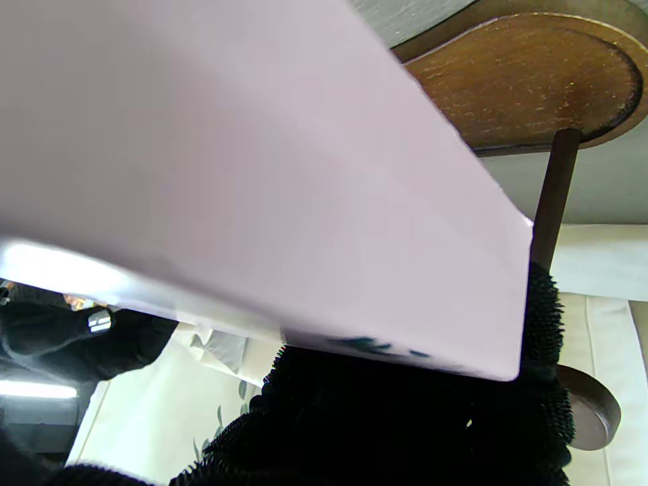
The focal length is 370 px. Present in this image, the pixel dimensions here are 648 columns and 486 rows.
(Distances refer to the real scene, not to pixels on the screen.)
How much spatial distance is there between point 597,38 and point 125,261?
0.668 ft

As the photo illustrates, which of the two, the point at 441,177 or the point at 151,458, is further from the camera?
the point at 151,458

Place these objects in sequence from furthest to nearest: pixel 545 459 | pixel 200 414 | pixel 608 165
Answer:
1. pixel 200 414
2. pixel 608 165
3. pixel 545 459

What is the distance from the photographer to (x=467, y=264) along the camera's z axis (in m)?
0.082

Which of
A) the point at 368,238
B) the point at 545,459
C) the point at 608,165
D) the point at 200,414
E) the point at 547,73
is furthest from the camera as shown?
the point at 200,414

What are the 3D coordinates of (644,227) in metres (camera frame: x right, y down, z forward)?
(0.288, -0.014, 0.338)

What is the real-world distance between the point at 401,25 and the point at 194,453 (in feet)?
2.336

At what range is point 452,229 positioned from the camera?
7.9 centimetres

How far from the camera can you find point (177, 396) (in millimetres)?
690

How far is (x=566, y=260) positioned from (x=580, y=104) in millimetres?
217

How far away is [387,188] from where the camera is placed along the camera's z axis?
6.7 cm

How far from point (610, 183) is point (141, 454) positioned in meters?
0.820

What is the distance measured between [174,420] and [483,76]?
733mm

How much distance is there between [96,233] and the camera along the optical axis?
0.041 meters

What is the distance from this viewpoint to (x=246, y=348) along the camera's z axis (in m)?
0.581

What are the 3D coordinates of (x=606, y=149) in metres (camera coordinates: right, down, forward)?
(0.187, -0.062, 0.251)

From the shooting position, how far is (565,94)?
20.1 centimetres

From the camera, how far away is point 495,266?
8.9 centimetres

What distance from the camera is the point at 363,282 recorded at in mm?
62

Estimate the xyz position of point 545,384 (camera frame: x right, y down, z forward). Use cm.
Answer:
(5.9, 3.8, 9.8)

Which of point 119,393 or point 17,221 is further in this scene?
point 119,393

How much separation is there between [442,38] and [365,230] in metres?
0.173
